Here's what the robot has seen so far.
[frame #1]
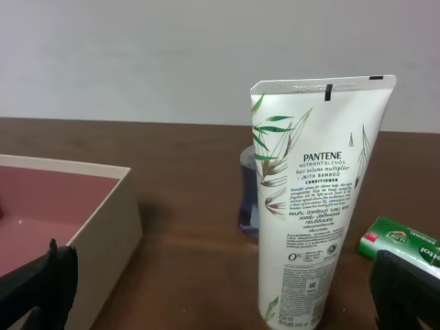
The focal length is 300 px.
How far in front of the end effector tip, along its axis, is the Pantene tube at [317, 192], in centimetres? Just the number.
7.2
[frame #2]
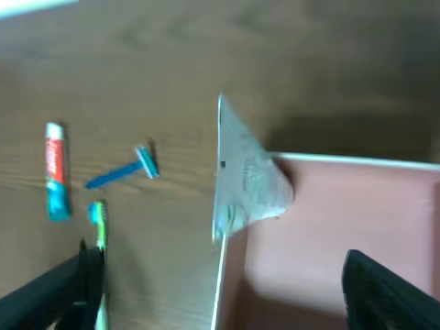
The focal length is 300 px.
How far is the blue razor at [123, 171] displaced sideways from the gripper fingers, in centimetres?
left 14.3
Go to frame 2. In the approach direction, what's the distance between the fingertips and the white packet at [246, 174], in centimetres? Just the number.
9.8
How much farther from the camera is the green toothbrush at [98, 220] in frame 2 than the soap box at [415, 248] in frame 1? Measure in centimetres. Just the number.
12.4
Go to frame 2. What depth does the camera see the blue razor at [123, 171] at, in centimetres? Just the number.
42.1
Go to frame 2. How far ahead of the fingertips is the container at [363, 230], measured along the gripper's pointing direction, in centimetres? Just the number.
18.8
